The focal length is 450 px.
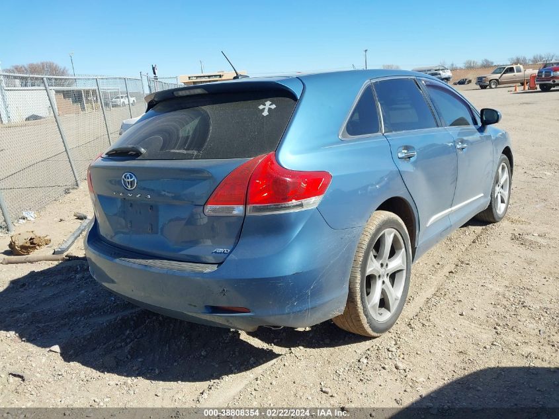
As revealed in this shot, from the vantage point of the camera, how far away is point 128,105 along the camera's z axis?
14.0m

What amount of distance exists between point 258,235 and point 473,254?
286cm

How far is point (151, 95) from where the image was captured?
3287mm

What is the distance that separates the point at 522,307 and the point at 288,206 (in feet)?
7.00

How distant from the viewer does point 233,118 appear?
260cm

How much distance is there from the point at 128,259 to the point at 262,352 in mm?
1043

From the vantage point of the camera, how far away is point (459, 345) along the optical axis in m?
2.90

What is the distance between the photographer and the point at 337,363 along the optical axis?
278 cm

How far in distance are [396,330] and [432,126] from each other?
1697 millimetres

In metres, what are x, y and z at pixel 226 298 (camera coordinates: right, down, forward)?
(-0.28, 0.47, 2.37)

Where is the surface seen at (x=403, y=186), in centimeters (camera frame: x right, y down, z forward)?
(84, -16, 307)

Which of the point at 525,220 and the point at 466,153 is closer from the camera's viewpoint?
the point at 466,153

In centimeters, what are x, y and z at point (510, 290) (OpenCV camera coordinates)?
(183, 64, 359)

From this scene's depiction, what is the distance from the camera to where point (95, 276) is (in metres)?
3.02

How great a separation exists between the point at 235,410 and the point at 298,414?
34 centimetres

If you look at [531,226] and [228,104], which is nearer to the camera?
[228,104]

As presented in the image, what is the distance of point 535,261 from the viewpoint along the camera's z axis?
4.09m

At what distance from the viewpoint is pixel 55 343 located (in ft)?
10.4

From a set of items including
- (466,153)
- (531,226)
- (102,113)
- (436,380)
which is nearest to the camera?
(436,380)

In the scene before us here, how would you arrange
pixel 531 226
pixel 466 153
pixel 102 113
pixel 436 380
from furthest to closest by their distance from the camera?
pixel 102 113, pixel 531 226, pixel 466 153, pixel 436 380

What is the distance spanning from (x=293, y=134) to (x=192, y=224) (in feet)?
2.39

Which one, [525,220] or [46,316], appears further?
[525,220]

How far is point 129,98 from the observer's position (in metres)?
13.9
